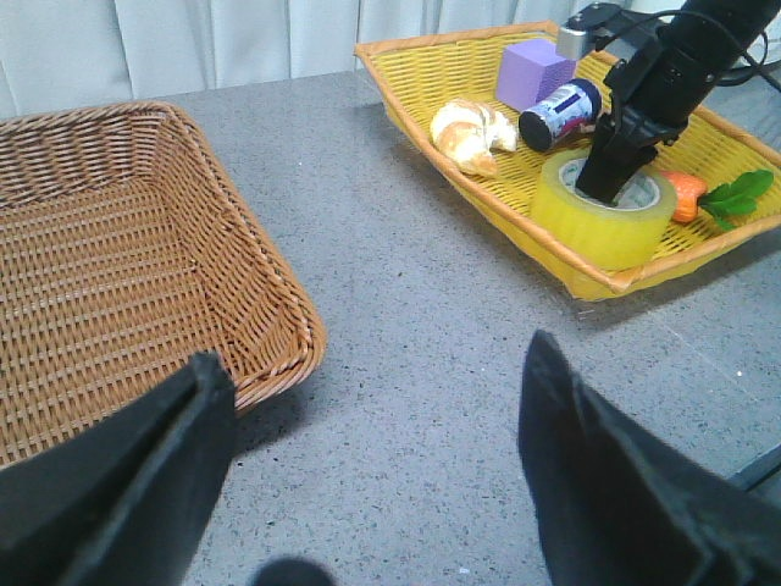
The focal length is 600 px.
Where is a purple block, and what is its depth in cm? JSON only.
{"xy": [532, 70], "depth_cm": 64.1}
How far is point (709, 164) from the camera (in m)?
0.584
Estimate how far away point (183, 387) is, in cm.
9.2
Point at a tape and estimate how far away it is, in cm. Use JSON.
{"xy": [619, 237], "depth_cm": 46.1}
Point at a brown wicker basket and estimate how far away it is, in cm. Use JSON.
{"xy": [139, 263], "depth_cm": 44.5}
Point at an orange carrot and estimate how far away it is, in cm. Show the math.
Location: (690, 188)
Endpoints: (682, 172), (694, 218)
Span in pixels = sqrt((694 - 682)**2 + (218 - 172)**2) = 48 px
True span ~ 4.3 cm
Distance = focal length * true span / span in pixels = 600 * 4.3 / 48 = 53.8 cm
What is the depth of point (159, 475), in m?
0.079
